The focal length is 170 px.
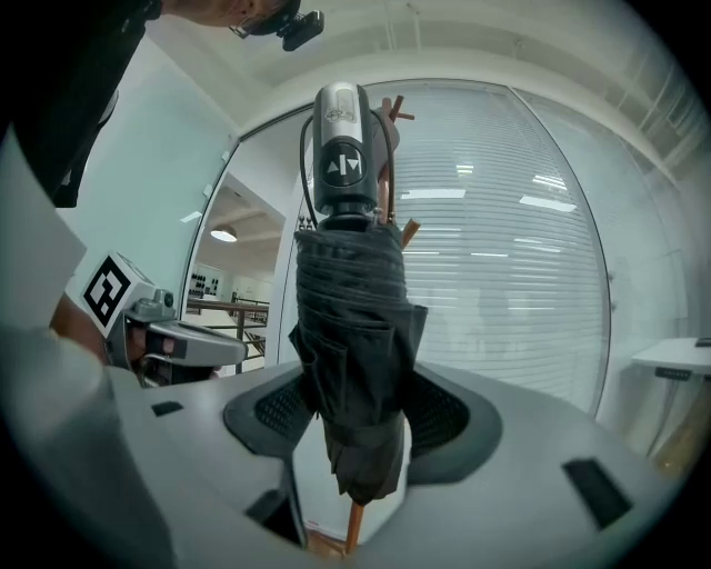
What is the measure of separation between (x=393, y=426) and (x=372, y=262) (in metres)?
0.102

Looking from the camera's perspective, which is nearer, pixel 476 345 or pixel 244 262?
pixel 476 345

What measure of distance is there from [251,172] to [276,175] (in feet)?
1.405

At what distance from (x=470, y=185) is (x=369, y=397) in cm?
57.6

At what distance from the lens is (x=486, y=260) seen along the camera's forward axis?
35.6 cm

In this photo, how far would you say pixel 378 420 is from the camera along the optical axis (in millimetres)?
80

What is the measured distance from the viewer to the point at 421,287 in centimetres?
39.1

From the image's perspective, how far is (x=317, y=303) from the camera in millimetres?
72

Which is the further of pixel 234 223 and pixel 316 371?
pixel 234 223

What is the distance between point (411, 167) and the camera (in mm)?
466

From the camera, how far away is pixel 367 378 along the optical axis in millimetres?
74

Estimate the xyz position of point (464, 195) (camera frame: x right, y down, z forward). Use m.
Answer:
(0.308, -0.245, 0.401)

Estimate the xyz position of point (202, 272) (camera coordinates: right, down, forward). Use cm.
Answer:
(-395.7, -20.7, 341.7)

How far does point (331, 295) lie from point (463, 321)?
0.389m

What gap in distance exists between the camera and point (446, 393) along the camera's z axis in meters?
0.061

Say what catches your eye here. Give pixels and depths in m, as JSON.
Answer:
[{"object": "umbrella", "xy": [356, 356], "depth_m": 0.071}]

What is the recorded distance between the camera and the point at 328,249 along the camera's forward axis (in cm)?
7.0

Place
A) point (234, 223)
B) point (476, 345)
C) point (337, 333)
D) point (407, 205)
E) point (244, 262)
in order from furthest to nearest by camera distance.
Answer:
point (244, 262), point (234, 223), point (407, 205), point (476, 345), point (337, 333)
